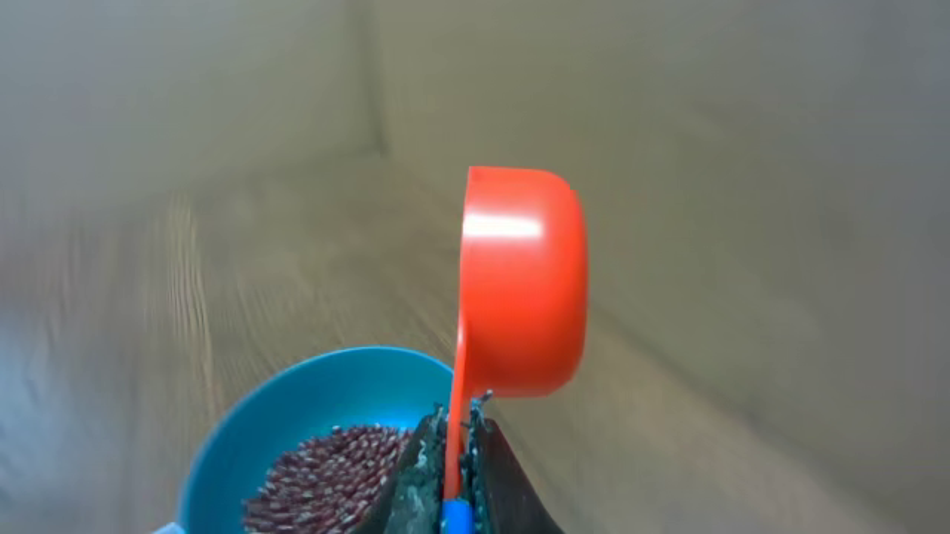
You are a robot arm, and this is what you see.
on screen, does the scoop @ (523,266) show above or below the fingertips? Above
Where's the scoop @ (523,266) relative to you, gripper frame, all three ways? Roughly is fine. 1 cm right, then 3 cm up, then 2 cm forward
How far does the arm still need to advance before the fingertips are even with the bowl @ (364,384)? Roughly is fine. 21 cm
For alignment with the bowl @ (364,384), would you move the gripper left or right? Left
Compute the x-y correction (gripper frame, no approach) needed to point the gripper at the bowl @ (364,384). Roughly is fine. 8 cm left, then 15 cm down
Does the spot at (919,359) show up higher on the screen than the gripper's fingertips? Yes
